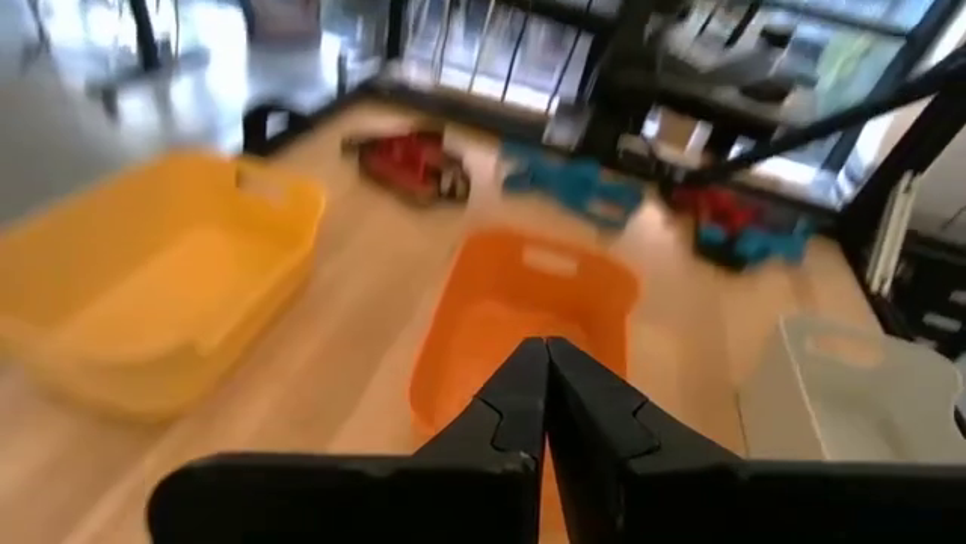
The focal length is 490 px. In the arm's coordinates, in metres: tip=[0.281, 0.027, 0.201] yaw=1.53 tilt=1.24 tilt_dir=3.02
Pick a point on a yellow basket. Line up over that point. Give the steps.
Yellow basket: at (153, 269)
Spot straight below the gripper: below the picture
Error right in the picture ≈ -0.238 m
Error up in the picture ≈ 0.231 m
Picture right, in the arm's axes = (cos(yaw), sin(yaw)) = (cos(1.53), sin(1.53)) = (0.041, 0.999)
Picture up, in the arm's axes = (-sin(yaw), cos(yaw)) = (-0.999, 0.041)
Move = error right · picture right + error up · picture up = -0.238 · (0.041, 0.999) + 0.231 · (-0.999, 0.041) = (-0.241, -0.228) m
Goal = tip + move = (0.281, 0.027) + (-0.241, -0.228) = (0.040, -0.201) m
Distance to move = √((-0.241)² + (-0.228)²) = 0.332 m
Lined up already (within 0.02 m)? 0.332 ≥ 0.02, so no
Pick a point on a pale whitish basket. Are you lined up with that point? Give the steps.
Pale whitish basket: at (833, 408)
Spot straight below the gripper: below the picture
Error right in the picture ≈ 0.341 m
Error up in the picture ≈ 0.180 m
Picture right, in the arm's axes = (cos(yaw), sin(yaw)) = (cos(1.53), sin(1.53)) = (0.041, 0.999)
Picture up, in the arm's axes = (-sin(yaw), cos(yaw)) = (-0.999, 0.041)
Move = error right · picture right + error up · picture up = 0.341 · (0.041, 0.999) + 0.180 · (-0.999, 0.041) = (-0.166, 0.348) m
Goal = tip + move = (0.281, 0.027) + (-0.166, 0.348) = (0.115, 0.375) m
Distance to move = √((-0.166)² + 0.348²) = 0.386 m
Lined up (within 0.02 m)? 0.386 ≥ 0.02, so no
